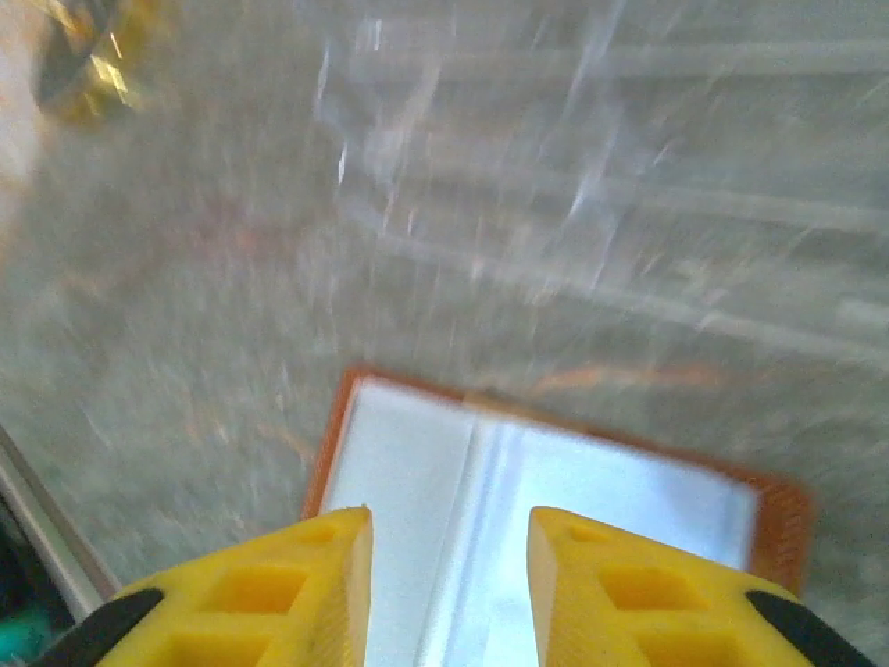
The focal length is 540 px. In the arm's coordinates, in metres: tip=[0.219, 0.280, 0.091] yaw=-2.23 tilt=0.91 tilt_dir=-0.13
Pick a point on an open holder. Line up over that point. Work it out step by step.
Open holder: pixel (611, 502)
Going straight down, the gripper lands at: (599, 517)
Gap right in the image: about 0.006 m
Gap up in the image: about 0.004 m
Image right, in the arm's axes = (cos(yaw), sin(yaw)) = (cos(-2.23), sin(-2.23)) = (-0.612, -0.790)
Image up, in the arm's axes = (-sin(yaw), cos(yaw)) = (0.790, -0.612)
Move = gap right * image right + gap up * image up = 0.006 * (-0.612, -0.790) + 0.004 * (0.790, -0.612) = (-0.001, -0.007) m
Goal = tip + move = (0.219, 0.280) + (-0.001, -0.007) = (0.218, 0.273) m
Distance to move = sqrt((-0.001)^2 + (-0.007)^2) = 0.007 m
Lined up already (within 0.02 m)? 0.007 < 0.02, so yes
